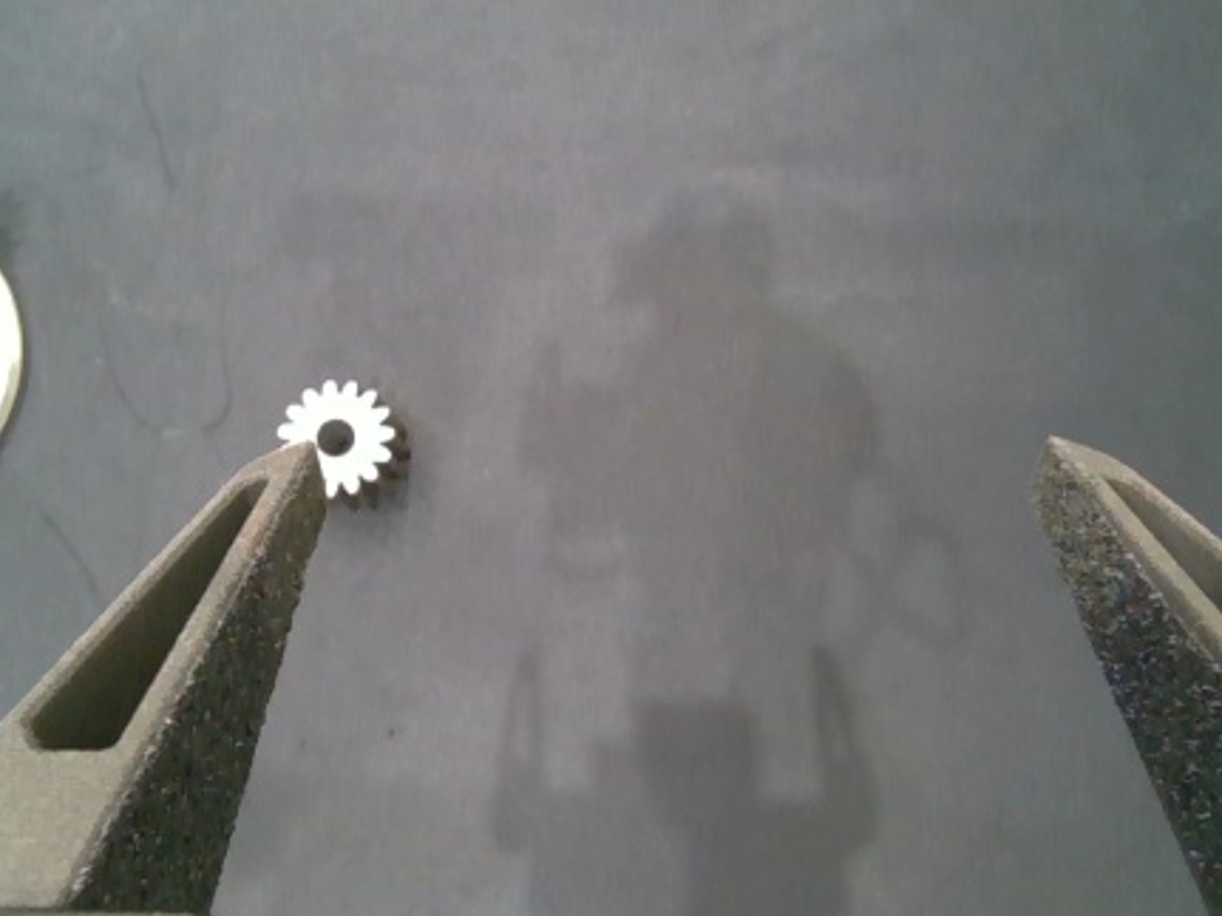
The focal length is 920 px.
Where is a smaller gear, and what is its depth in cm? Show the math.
Location: (338, 421)
Opposite edges: (306, 391), (383, 481)
Size in the image = √((383 − 306)² + (481 − 391)²) = 118 px
Actual size ≈ 4.4 cm
Depth = focal length × actual size ÷ size in the image = 920 × 4.4 ÷ 118 = 34.3 cm
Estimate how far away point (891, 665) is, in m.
0.328
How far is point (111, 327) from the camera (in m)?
0.369
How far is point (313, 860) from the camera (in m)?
0.328
